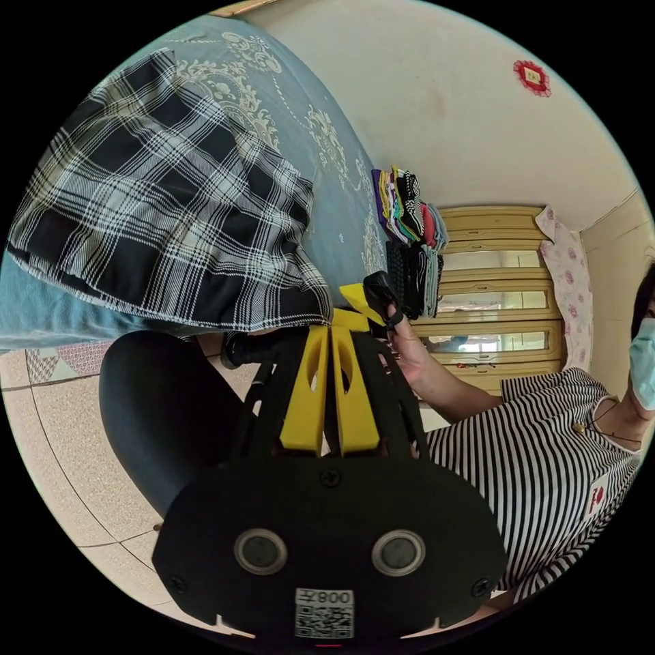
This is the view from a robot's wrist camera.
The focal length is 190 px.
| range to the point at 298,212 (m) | 0.287 |
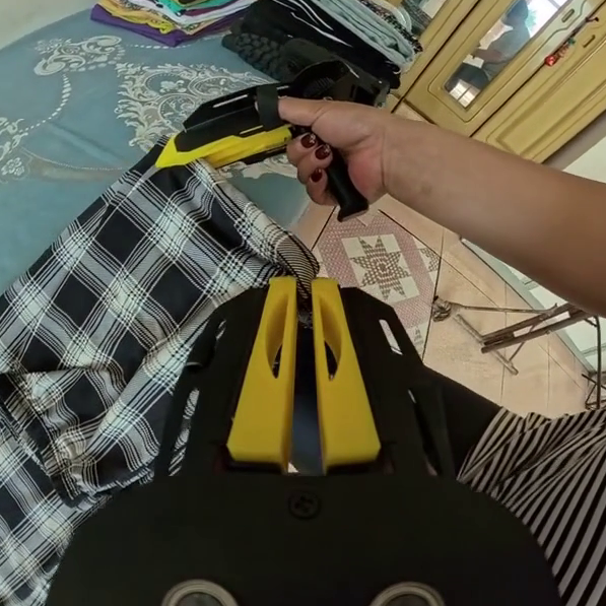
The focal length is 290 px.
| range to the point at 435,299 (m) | 1.476 |
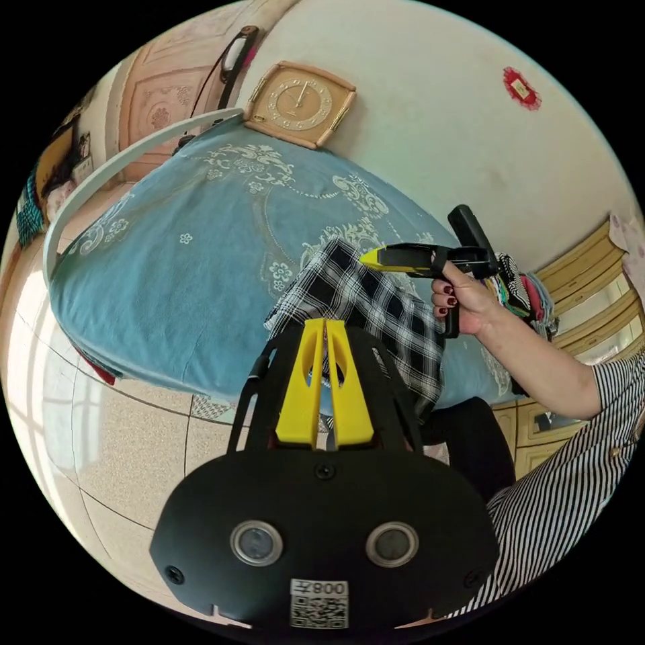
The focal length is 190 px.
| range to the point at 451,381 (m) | 0.485 |
